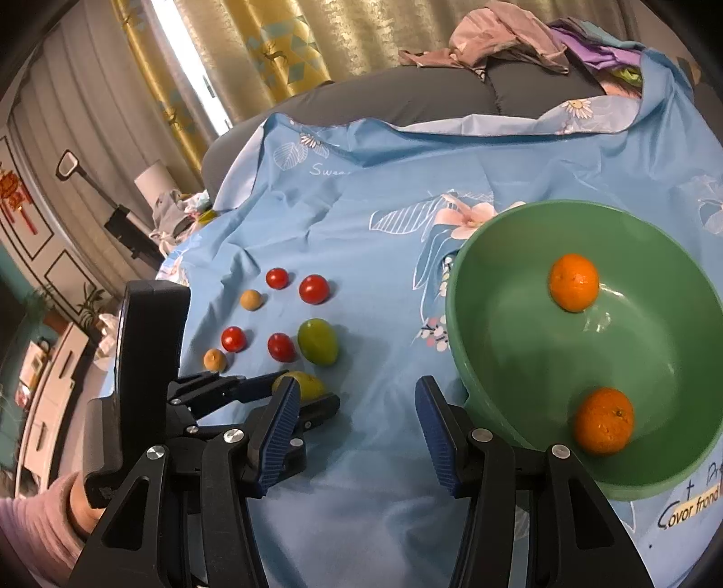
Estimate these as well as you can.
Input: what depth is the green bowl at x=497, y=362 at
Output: Its depth is about 17.7 cm.
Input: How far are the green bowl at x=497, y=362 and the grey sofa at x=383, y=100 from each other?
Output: About 54.1 cm apart.
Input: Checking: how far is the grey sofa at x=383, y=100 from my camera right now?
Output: Its depth is about 44.9 cm.
